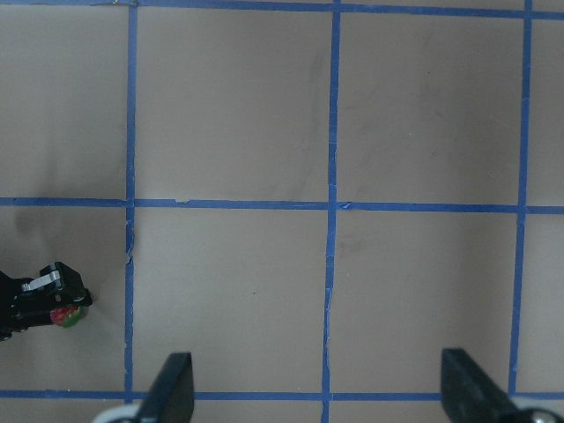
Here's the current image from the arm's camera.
**What's the camera's distance to the spot at pixel (443, 347)?
A. 321 cm
B. 174 cm
C. 94 cm
D. 51 cm**
D

**Give the depth of the spot at pixel (418, 66) relative to the camera.
A. 90 cm
B. 50 cm**
B

**is the spot at pixel (155, 397) further away than 30 cm from cam
A. Yes
B. No**
B

**Would you say the spot at pixel (121, 90) lies more than 24 cm from where the camera is?
A. No
B. Yes**
B

**Estimate the true distance between the spot at pixel (33, 267) and the spot at pixel (64, 221).
A. 7 cm
B. 23 cm
C. 13 cm**
A

**What's the distance from my viewpoint to the spot at pixel (33, 267)?
A. 49 cm
B. 73 cm
C. 162 cm
D. 109 cm**
A

**How far does the spot at pixel (529, 130) lie from the point of view of this shot?
A. 224 cm
B. 50 cm
C. 24 cm
D. 106 cm**
B

**From this vantage point, how far off is the spot at pixel (64, 221)?
A. 29 cm
B. 18 cm
C. 49 cm
D. 81 cm**
C

